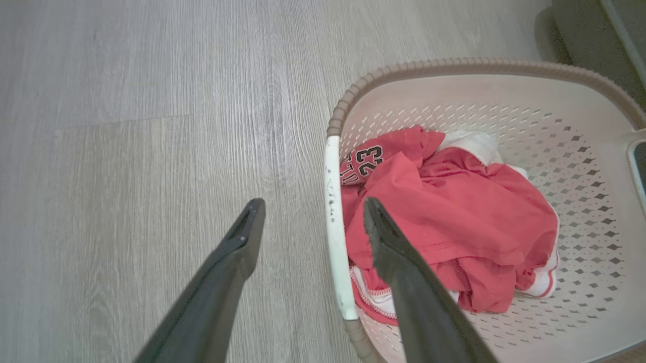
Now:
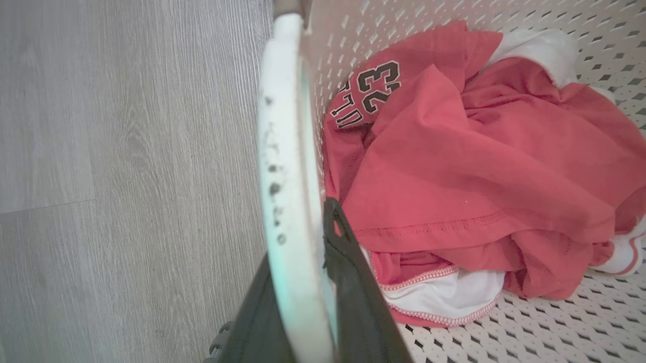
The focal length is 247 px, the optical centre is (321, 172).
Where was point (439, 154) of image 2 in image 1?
moved
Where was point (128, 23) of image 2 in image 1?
[110, 159]
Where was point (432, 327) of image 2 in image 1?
out of view
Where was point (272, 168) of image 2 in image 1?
moved
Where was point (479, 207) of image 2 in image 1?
moved
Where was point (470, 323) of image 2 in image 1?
out of view
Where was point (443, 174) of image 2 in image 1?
moved
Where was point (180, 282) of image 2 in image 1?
out of view
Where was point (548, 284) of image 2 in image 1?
moved
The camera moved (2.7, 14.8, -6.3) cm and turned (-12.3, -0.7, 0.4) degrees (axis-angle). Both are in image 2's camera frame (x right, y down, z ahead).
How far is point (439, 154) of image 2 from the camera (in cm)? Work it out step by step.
Match in image 1: it moved, so can't triangulate
Estimated depth ≈ 13.1 cm
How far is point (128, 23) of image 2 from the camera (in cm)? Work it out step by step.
Match in image 1: (110, 159)
Lens distortion: too large to triangulate
Estimated depth ≈ 36.5 cm
